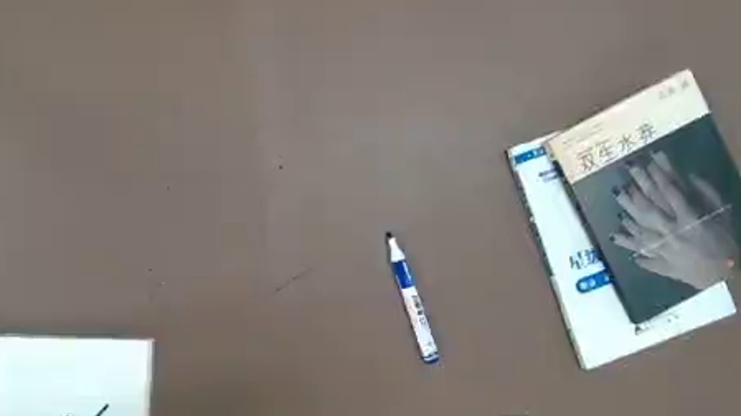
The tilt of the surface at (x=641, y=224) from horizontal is 3°.
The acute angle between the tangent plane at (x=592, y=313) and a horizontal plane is 2°.
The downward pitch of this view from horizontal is 84°.
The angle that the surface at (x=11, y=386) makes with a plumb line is 89°.
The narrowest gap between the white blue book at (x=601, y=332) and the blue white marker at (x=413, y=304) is 5.1 inches.
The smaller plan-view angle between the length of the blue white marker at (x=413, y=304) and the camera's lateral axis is 72°.
